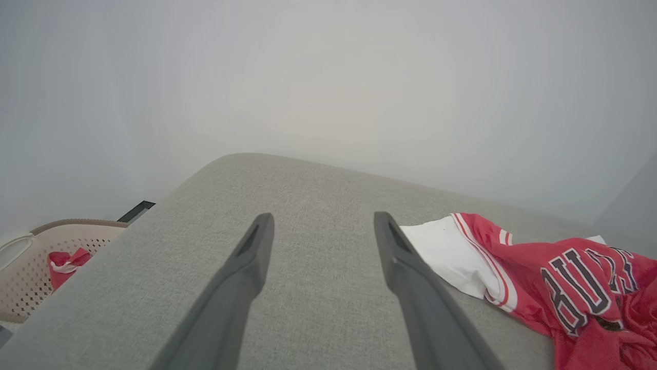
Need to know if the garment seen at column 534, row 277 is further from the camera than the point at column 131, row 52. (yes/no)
No.
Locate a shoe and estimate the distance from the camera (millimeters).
Can't see any shoe.
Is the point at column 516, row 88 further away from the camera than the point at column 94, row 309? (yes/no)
Yes.
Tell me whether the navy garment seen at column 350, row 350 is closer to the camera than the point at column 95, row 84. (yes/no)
No navy garment visible.
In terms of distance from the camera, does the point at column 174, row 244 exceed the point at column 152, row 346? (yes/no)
Yes.
